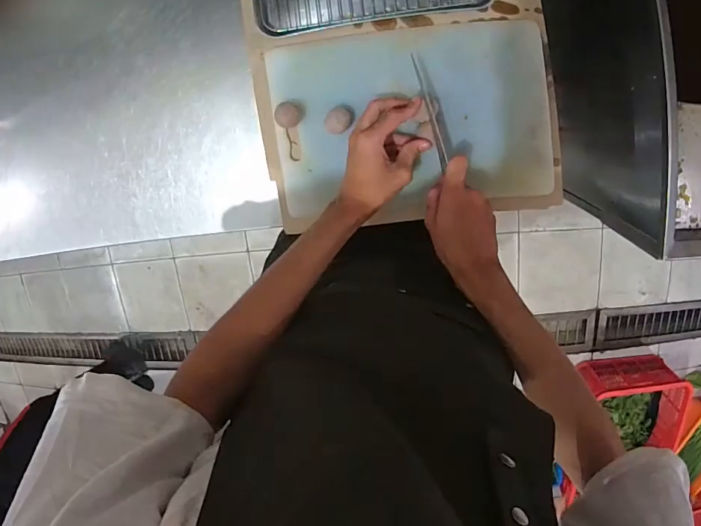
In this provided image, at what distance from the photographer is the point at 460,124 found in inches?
21.74

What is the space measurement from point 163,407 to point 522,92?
0.524 meters

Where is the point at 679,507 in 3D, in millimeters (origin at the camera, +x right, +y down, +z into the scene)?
(269, 198, 265)

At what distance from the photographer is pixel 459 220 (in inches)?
19.61

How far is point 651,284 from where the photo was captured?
4.605 feet

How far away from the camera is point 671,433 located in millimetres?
1363

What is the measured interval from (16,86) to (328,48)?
0.563m

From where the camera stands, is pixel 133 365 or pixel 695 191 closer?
pixel 695 191

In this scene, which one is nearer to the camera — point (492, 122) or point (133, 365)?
point (492, 122)

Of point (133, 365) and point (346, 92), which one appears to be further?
point (133, 365)

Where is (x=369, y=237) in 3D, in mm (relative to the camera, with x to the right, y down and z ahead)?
(26, -34, 618)

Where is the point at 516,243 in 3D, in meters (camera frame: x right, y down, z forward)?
(0.549, -0.066, 1.462)

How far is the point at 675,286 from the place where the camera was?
4.606 feet

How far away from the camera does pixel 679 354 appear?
1.479 metres

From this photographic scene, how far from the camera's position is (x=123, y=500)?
0.216 metres

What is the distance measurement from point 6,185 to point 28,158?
0.279ft

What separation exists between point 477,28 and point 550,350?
0.395 meters

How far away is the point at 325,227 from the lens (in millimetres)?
498

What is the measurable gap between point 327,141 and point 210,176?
176mm

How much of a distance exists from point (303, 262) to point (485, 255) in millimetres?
196

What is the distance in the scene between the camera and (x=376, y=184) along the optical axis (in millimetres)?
510
